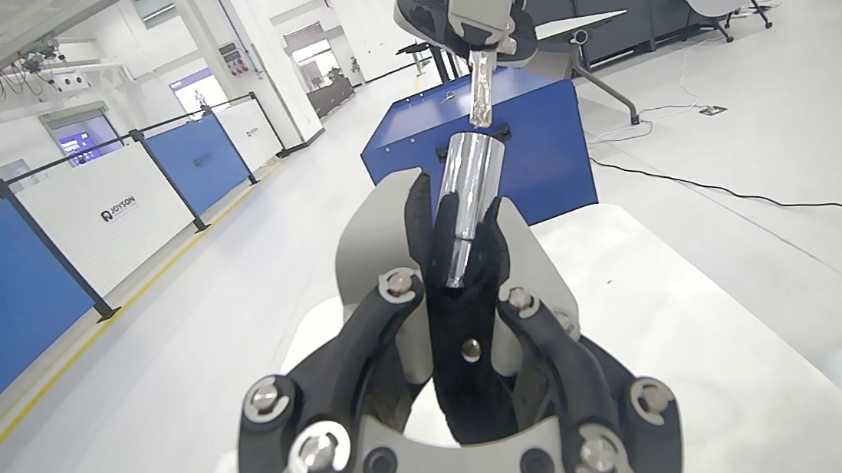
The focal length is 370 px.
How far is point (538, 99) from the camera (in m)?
0.652
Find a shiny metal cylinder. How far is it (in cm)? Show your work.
Pixel: (473, 166)
Edge pixels: (452, 287), (479, 133)
Apparent span = sqrt((479 - 452)^2 + (287 - 133)^2) = 156 px
Physical span: about 5.2 cm
Distance = focal length * physical span / apparent span = 370 * 5.2 / 156 = 12.3 cm
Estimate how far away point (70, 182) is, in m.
2.667
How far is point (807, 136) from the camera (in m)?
1.690
